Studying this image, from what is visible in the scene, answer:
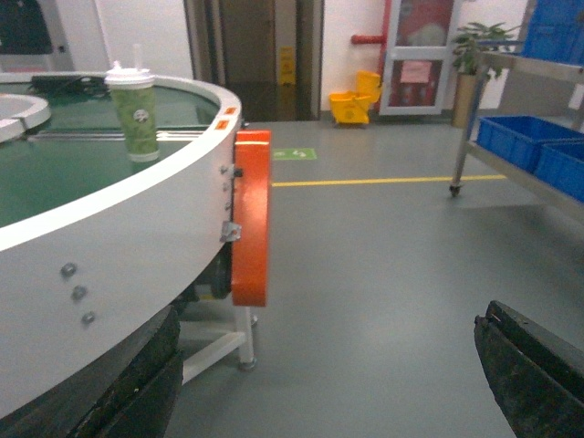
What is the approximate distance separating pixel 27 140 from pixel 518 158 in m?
2.06

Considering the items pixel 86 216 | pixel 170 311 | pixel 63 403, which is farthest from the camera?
pixel 86 216

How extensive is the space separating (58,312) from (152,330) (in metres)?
0.51

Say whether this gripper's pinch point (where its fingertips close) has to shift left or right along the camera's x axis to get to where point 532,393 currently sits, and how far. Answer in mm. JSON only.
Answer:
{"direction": "right", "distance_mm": 43}

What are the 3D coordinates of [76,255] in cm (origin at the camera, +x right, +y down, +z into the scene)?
(-30.1, 3.8, 49.4)

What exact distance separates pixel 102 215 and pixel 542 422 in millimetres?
548

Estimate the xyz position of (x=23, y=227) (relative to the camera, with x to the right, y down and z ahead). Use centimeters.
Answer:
(-34.6, 0.0, 45.8)

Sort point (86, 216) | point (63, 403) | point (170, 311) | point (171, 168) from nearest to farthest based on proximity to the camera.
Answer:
point (63, 403), point (170, 311), point (86, 216), point (171, 168)

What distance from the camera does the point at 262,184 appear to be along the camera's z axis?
0.89 m

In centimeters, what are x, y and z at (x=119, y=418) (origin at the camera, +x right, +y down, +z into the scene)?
(-3.7, 3.9, 7.5)

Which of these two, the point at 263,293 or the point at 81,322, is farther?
the point at 263,293

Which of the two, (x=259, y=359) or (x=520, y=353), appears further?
(x=259, y=359)

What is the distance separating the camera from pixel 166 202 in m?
0.63

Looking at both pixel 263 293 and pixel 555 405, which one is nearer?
pixel 555 405

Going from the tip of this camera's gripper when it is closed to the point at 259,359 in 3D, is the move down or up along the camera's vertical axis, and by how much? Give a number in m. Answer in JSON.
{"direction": "down", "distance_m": 0.451}

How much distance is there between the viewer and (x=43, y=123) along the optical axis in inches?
41.40

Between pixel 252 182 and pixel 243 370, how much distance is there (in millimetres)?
731

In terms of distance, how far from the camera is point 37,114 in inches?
40.37

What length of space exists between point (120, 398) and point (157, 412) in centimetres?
3.1

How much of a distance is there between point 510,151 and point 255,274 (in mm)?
1698

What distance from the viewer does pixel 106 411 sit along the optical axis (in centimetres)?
6.9

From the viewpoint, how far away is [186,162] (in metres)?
0.68

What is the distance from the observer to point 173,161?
0.68 metres

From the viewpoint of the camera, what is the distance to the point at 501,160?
198.7 cm

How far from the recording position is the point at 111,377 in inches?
2.78

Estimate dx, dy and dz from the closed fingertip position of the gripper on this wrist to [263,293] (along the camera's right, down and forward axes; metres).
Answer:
(-0.098, 0.136, 0.794)

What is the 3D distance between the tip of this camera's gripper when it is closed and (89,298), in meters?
0.53
